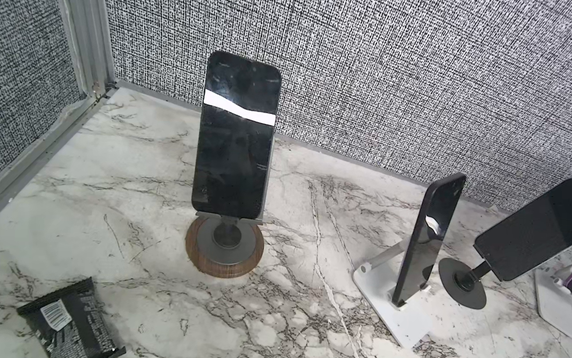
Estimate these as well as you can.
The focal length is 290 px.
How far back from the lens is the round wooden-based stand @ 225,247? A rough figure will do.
14 in
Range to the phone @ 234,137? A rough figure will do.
12 in
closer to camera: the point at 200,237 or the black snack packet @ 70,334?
the black snack packet @ 70,334
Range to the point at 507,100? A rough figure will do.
21 in
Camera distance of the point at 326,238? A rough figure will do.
17 in
